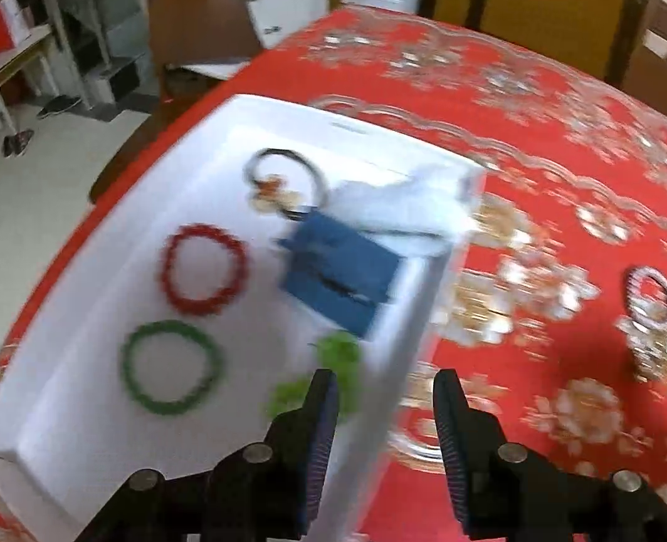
Prompt: For this image, determine the depth of the point at column 592, row 203.
(A) 0.279 metres
(B) 1.334 metres
(C) 0.610 metres
Response: (A) 0.279 metres

Prompt: Let me know whether the point at column 262, row 265 is farther from the camera than 0.4 metres.
(A) Yes
(B) No
Response: (B) No

Prompt: Assess if the point at column 259, row 104 is at a larger distance from the camera than the point at column 303, row 324.
(A) Yes
(B) No
Response: (A) Yes

Prompt: Compute the depth of the point at column 367, row 220 in camera coordinates.
(A) 0.344 metres
(B) 0.217 metres
Response: (B) 0.217 metres

Prompt: In terms of depth, which comes first from the camera: the point at column 665, row 322 or the point at column 333, row 32?
(A) the point at column 665, row 322
(B) the point at column 333, row 32
Response: (A) the point at column 665, row 322

Prompt: Quick check: how far is the point at column 665, row 322 from the point at column 259, row 104?
(A) 3.137 metres
(B) 0.757 metres
(C) 0.372 metres
(D) 1.541 metres
Response: (C) 0.372 metres

